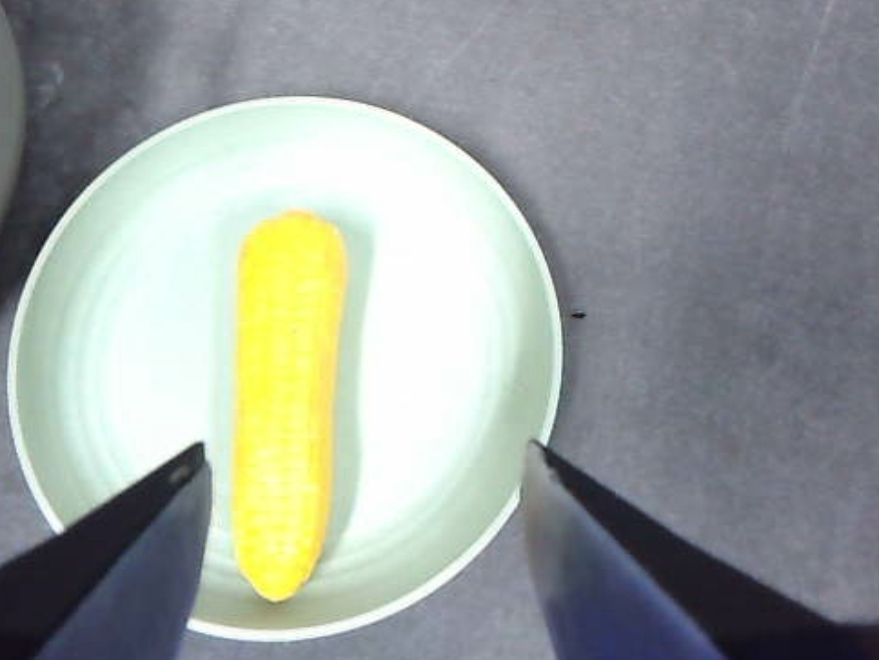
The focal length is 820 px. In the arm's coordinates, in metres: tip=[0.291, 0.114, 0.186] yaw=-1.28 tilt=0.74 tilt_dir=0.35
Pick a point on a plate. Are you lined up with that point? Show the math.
Plate: at (118, 215)
Spot straight below the gripper: (384, 548)
Offset right in the image ≈ -0.104 m
Offset up in the image ≈ 0.123 m
Image right, in the arm's axes = (cos(yaw), sin(yaw)) = (cos(-1.28), sin(-1.28)) = (0.287, -0.958)
Image up, in the arm's axes = (-sin(yaw), cos(yaw)) = (0.958, 0.287)
Move = offset right × image right + offset up × image up = -0.104 × (0.287, -0.958) + 0.123 × (0.958, 0.287) = (0.088, 0.135) m
Goal = tip + move = (0.291, 0.114) + (0.088, 0.135) = (0.379, 0.249) m
Length of the move = √(0.088² + 0.135²) = 0.161 m
Lined up (within 0.02 m)? 0.161 ≥ 0.02, so no
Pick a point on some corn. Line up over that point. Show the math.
Corn: at (286, 400)
Spot straight below the gripper: (384, 548)
Offset right in the image ≈ -0.032 m
Offset up in the image ≈ 0.045 m
Image right, in the arm's axes = (cos(yaw), sin(yaw)) = (cos(-1.28), sin(-1.28)) = (0.287, -0.958)
Image up, in the arm's axes = (-sin(yaw), cos(yaw)) = (0.958, 0.287)
Move = offset right × image right + offset up × image up = -0.032 × (0.287, -0.958) + 0.045 × (0.958, 0.287) = (0.034, 0.044) m
Goal = tip + move = (0.291, 0.114) + (0.034, 0.044) = (0.325, 0.158) m
Length of the move = √(0.034² + 0.044²) = 0.056 m
Lined up before moving (within 0.02 m)? 0.056 ≥ 0.02, so no
